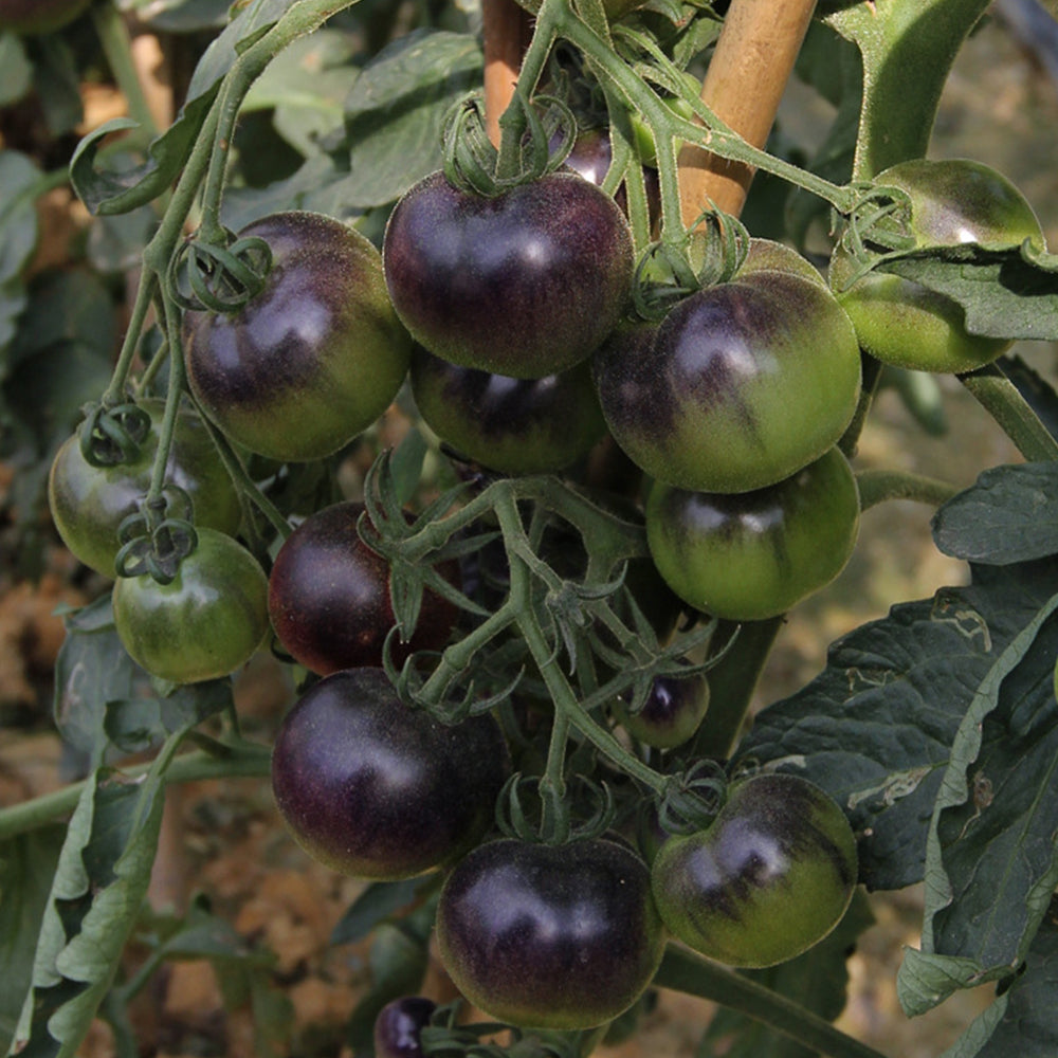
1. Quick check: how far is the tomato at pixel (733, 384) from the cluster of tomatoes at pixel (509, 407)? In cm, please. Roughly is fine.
6 centimetres
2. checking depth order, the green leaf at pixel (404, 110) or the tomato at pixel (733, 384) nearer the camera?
The tomato
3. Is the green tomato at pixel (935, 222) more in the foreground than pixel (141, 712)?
Yes
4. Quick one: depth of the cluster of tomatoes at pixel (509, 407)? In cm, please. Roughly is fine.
43 centimetres
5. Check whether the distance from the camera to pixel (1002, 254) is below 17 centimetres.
No
